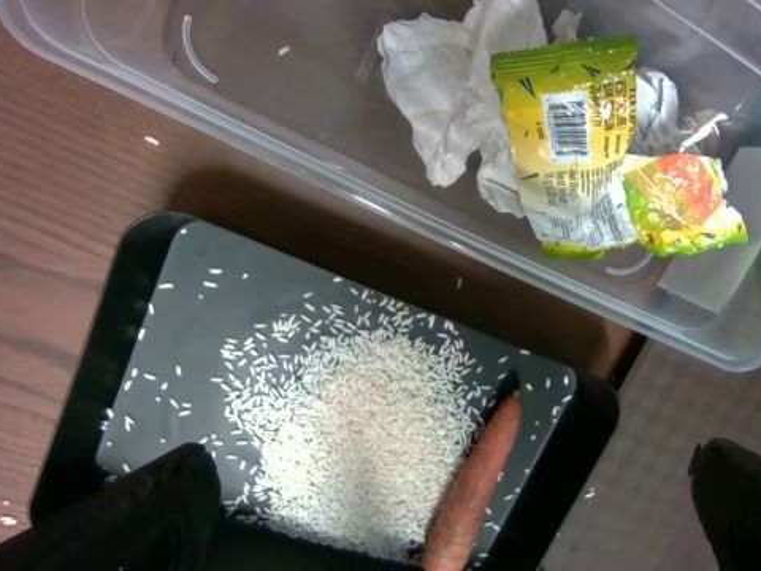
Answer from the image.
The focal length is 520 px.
[request] How do the carrot and the black tray compare, which is closer to the camera?
[reply] the black tray
[request] the depth at the yellow-green snack wrapper near (565, 81), in mm? No need to be exact.
[reply] 203mm
[request] Planning a pinch grasp on the yellow-green snack wrapper near (565, 81): how wide is it, in mm? No need to be exact.
[reply] 50mm
[request] Please compute the straight-line distance between the carrot near (470, 494) and the black tray near (173, 245). (Unit: mm) No need to be exact.
[reply] 218mm
